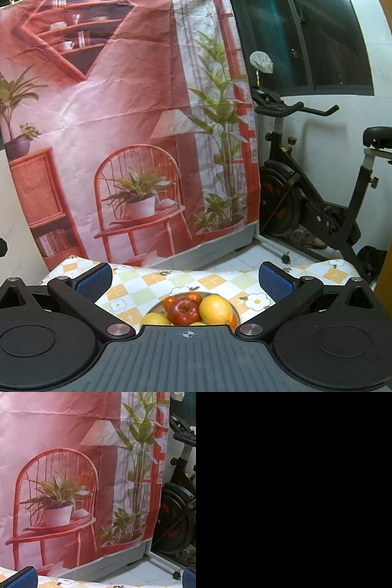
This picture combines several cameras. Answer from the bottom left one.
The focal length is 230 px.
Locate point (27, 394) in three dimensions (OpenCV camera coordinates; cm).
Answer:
(-26.3, -35.9, 75.9)

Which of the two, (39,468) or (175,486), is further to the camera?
(175,486)

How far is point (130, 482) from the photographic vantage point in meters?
1.222

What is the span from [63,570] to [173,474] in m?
0.923

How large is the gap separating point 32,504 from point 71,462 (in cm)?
24.2

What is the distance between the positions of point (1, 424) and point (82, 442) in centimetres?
36.3

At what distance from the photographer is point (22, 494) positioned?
84.7 cm

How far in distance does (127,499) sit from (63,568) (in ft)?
1.653

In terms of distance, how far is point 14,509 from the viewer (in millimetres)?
841

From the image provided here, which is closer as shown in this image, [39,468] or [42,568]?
[39,468]

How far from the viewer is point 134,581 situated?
133.4 centimetres

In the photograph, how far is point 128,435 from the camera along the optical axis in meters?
1.130

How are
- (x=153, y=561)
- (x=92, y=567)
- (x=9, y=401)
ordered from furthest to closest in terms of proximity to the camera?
(x=153, y=561) → (x=92, y=567) → (x=9, y=401)

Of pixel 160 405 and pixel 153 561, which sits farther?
pixel 153 561

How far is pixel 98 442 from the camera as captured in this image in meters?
1.020

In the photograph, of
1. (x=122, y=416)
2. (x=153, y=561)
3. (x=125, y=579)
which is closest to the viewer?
(x=122, y=416)

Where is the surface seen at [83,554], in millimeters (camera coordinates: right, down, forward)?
(-77, 329, 1127)

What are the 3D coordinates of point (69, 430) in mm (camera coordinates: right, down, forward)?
(-119, -247, 912)

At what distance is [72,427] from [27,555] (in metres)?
0.575

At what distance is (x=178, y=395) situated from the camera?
163.2 cm

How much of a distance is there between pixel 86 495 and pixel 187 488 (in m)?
0.700

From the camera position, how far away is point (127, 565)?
150.1 centimetres

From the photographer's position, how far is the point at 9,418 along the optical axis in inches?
29.19
